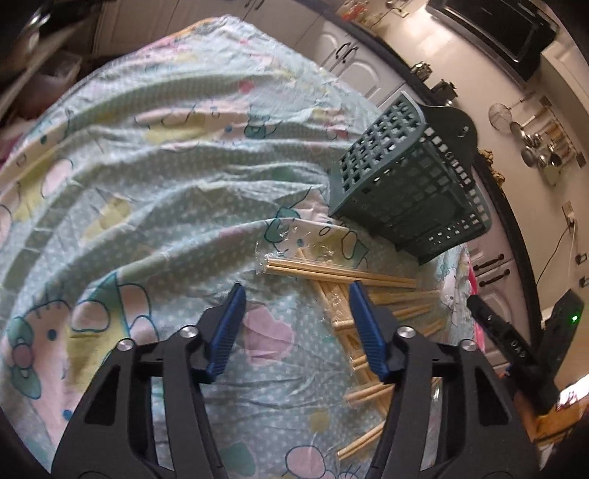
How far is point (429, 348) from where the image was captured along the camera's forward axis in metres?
0.064

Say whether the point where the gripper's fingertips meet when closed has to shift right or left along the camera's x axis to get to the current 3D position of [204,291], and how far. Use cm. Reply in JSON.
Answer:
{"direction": "left", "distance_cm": 5.1}

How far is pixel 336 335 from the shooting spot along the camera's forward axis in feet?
0.502

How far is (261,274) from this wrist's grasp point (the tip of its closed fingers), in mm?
26

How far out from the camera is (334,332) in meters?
0.153

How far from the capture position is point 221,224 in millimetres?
140

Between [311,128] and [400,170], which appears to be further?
[311,128]

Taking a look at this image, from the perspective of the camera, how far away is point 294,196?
7.43 inches

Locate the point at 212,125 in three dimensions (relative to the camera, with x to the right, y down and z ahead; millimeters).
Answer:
(-72, -97, 175)

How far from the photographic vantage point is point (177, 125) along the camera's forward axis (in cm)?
15.5

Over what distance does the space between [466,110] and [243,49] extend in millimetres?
1295

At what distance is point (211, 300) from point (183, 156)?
0.336 feet

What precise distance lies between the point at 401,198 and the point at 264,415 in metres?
0.201

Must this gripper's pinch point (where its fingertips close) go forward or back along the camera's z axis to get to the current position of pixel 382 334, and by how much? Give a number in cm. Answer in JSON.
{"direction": "back", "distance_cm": 5.3}

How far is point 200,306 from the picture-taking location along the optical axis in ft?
0.372

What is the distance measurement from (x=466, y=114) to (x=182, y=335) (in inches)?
11.56

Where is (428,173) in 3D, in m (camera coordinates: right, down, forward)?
(0.110, -0.050, 0.159)

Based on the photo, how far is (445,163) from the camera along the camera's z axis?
218 mm

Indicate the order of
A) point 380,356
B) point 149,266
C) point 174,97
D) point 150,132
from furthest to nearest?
point 174,97 > point 150,132 > point 149,266 > point 380,356

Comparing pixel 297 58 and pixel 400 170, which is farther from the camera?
pixel 297 58

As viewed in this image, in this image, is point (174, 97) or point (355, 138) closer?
point (174, 97)

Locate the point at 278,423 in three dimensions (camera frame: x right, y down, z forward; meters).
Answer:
(-0.010, 0.114, 0.102)

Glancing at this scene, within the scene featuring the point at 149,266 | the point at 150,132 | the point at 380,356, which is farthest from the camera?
the point at 150,132

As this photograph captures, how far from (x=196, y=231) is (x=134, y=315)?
62 millimetres

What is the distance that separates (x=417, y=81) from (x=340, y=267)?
2.891 ft

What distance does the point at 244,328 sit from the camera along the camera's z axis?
122 mm

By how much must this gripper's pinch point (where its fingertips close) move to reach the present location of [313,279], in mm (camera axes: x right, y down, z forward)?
(14, -3, 32)
